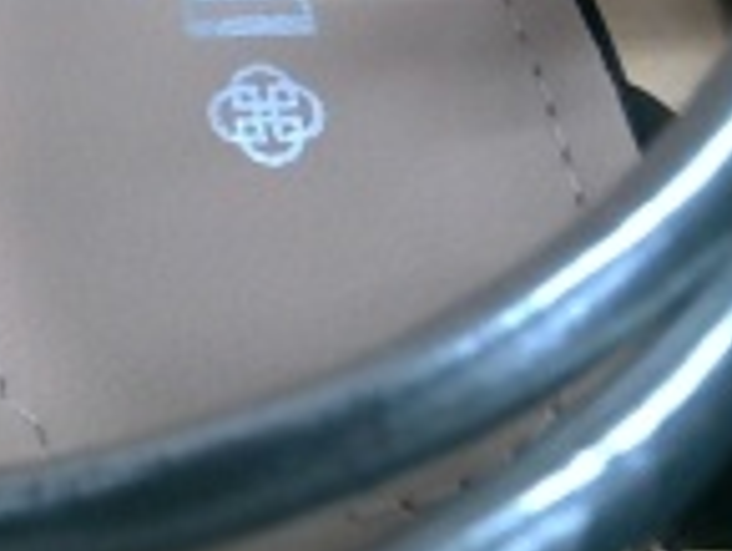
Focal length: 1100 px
(1) I'd like the distance from the camera to the spot at column 47, row 497. Give it in millimeters.
Solution: 58
(2) 100 mm — is the spot at column 537, row 366 closer than that to the camera? Write 1 for yes and 0 for no.
Solution: 1
(3) Looking at this photo, what's the depth of the spot at column 350, row 452? Give it in millimeters.
Solution: 63
